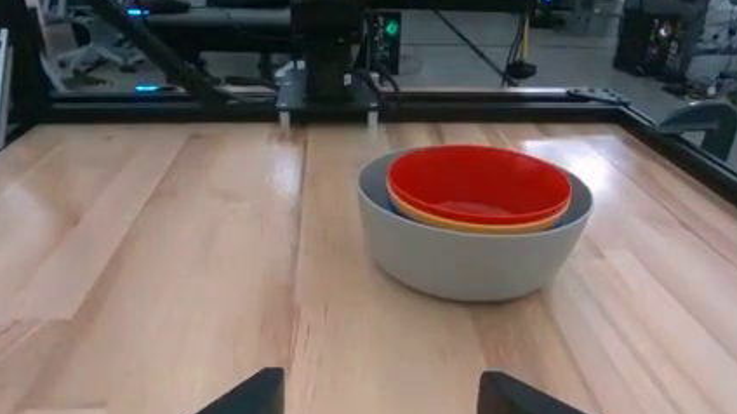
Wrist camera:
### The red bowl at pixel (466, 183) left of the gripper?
no

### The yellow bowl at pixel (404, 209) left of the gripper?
no

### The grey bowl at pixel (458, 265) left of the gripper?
no

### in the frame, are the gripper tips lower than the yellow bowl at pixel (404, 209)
yes

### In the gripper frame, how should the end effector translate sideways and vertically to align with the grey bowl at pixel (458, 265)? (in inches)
right: 2.5 in; down: 2.1 in

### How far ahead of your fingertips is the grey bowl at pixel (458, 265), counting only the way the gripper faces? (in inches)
9.5 in

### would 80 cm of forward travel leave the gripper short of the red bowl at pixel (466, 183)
no

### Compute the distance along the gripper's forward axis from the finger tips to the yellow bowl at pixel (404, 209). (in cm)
25.9 cm

